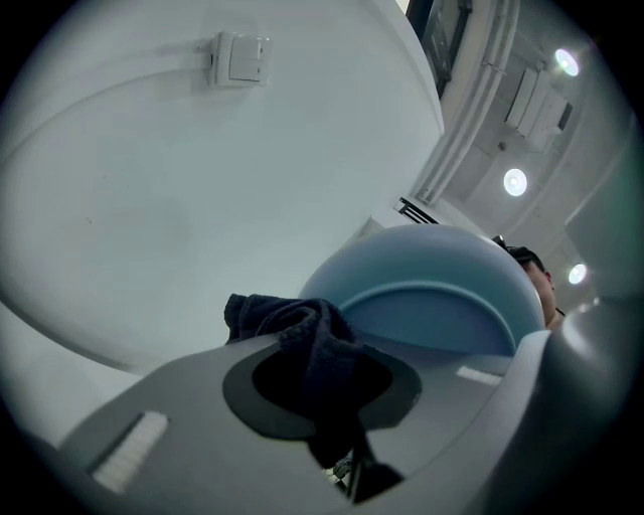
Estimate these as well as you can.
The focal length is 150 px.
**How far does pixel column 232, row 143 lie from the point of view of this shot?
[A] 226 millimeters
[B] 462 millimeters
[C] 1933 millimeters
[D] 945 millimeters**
A

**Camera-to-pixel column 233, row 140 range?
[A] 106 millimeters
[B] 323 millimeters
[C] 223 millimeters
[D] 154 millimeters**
C

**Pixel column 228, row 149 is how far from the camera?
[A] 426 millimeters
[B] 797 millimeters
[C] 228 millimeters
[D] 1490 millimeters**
C

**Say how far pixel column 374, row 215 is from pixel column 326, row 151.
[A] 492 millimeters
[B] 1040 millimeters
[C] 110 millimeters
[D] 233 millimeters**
B

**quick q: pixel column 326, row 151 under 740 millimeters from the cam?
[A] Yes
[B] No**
A

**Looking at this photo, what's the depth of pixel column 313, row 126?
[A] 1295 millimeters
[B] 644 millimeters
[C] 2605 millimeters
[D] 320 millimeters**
D

